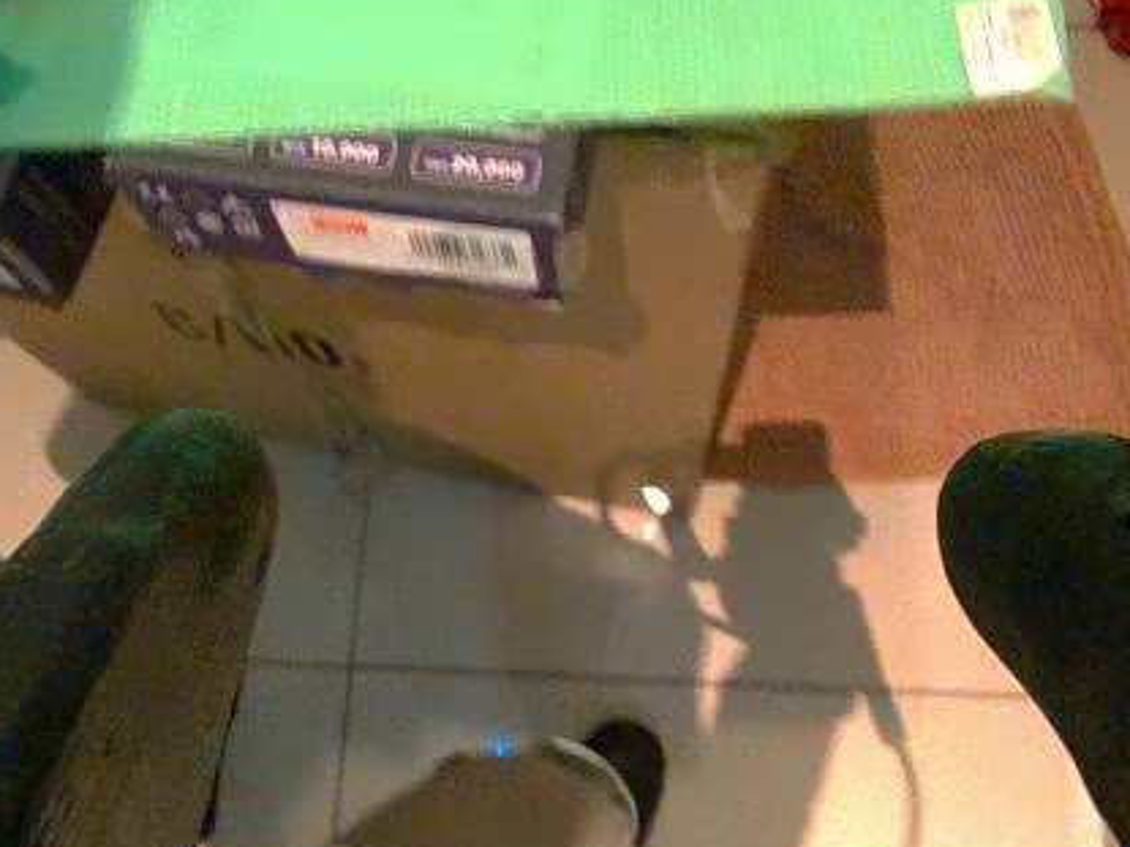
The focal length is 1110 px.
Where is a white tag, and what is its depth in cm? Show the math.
Position in the image: (1011, 42)
Endpoints: (965, 53), (1054, 38)
Apparent size = sqrt((1054 - 965)**2 + (53 - 38)**2) = 90 px
Physical size ~ 2.4 cm
Depth = focal length * physical size / apparent size = 1110 * 2.4 / 90 = 29.6 cm
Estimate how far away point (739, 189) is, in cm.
36.3
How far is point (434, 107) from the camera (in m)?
0.30
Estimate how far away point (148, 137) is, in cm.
30.2
